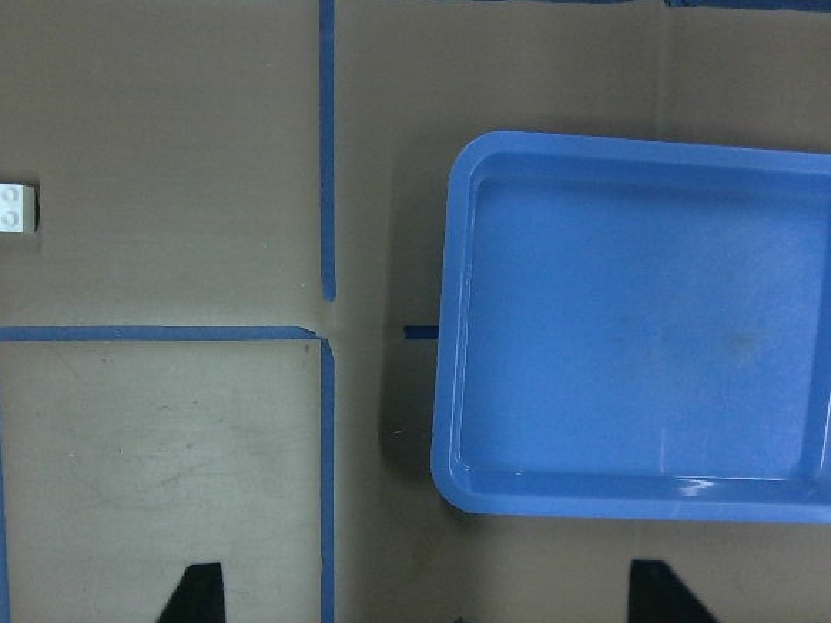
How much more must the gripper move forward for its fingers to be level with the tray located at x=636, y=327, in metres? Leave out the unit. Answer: 0.336
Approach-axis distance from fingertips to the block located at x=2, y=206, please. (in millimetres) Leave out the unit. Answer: 308
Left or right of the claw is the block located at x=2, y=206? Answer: left
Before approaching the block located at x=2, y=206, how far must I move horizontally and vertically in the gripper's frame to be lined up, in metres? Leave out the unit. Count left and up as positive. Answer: (0.273, 0.112)
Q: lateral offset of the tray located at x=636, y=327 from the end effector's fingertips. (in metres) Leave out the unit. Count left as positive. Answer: -0.180
